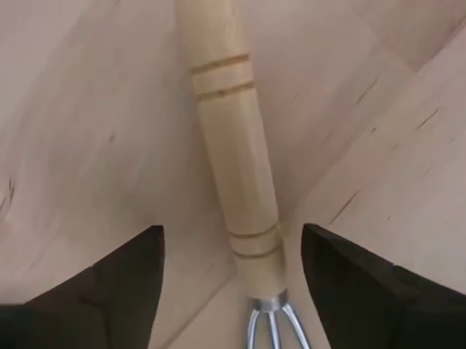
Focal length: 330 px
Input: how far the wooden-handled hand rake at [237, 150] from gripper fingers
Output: 32 mm
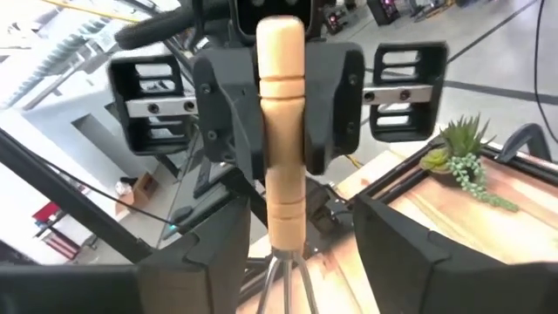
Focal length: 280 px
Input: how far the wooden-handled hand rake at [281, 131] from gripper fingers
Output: 30 mm
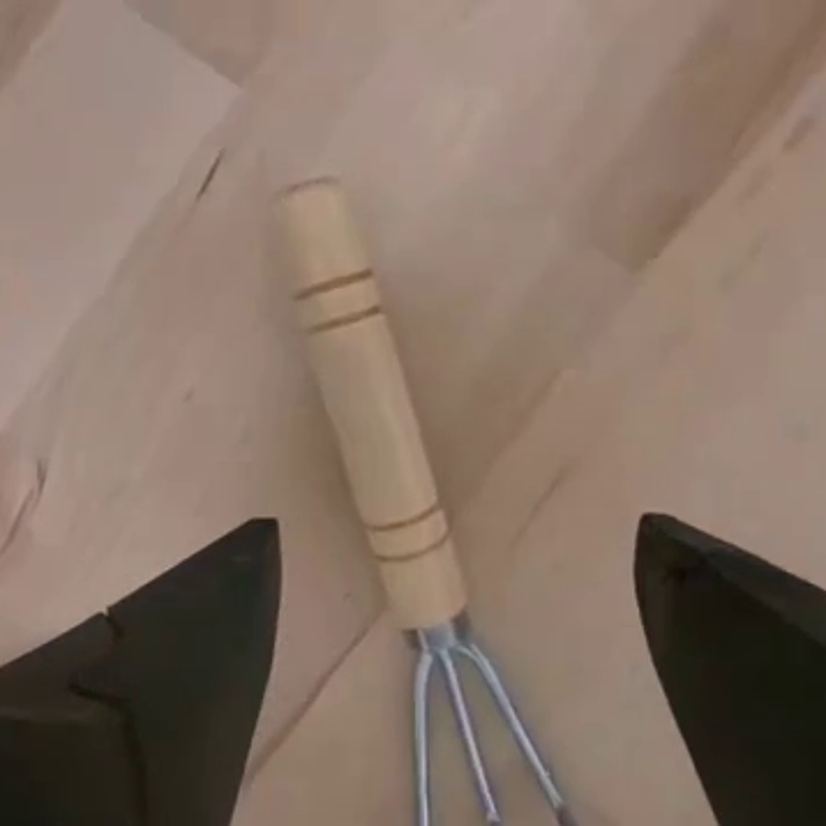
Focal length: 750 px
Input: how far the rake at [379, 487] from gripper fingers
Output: 45 mm
